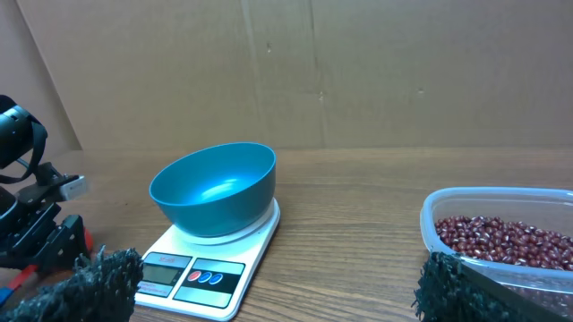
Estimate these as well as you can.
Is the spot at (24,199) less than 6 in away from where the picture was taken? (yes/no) No
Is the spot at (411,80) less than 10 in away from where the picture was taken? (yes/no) No
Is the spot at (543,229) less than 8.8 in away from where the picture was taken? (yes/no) No
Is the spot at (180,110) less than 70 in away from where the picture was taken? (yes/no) Yes
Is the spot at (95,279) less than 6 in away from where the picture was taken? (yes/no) Yes
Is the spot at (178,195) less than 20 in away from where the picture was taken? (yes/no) Yes
